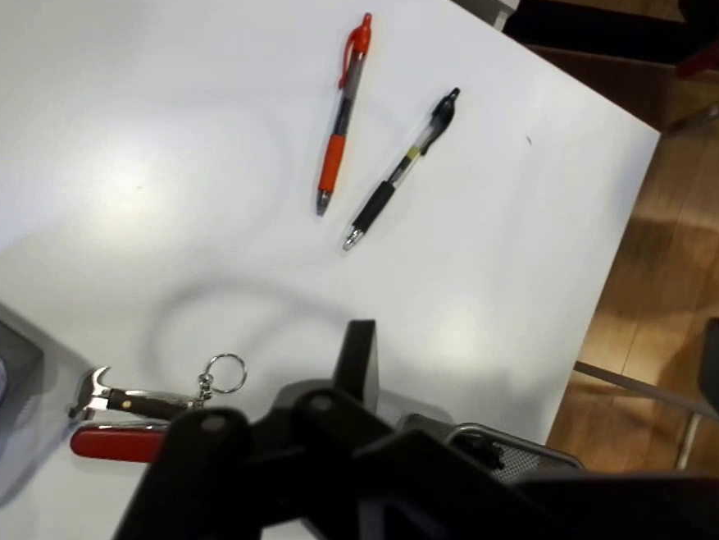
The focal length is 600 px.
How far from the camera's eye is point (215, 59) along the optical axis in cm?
40.8

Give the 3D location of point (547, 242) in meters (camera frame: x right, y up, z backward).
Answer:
(0.146, 0.021, -0.456)

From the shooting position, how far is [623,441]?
51.58 inches

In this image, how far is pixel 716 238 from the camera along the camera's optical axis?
1371 mm

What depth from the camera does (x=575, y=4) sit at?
1.31 meters

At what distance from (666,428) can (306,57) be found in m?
1.29

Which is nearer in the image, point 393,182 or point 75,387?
point 75,387

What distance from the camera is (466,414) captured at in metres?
0.44

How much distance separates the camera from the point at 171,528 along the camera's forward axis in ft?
0.29

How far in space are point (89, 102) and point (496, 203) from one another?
0.28 metres

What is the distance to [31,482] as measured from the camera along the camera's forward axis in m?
0.38

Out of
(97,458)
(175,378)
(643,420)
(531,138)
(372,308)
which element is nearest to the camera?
(97,458)

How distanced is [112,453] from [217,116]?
21.9cm

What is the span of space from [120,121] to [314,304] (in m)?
0.17

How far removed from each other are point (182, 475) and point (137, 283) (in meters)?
0.32

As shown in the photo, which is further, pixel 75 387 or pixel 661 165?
pixel 661 165

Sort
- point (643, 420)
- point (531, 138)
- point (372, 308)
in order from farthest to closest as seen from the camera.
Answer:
1. point (643, 420)
2. point (531, 138)
3. point (372, 308)

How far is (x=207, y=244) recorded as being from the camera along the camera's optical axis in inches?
15.94

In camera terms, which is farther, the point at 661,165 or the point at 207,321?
the point at 661,165

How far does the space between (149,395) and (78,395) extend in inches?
1.62

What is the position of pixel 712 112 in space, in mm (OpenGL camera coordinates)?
(355, 160, -575)

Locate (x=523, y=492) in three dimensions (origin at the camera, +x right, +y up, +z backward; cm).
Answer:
(2.3, -3.2, -8.3)

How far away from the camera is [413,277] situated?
17.06 inches
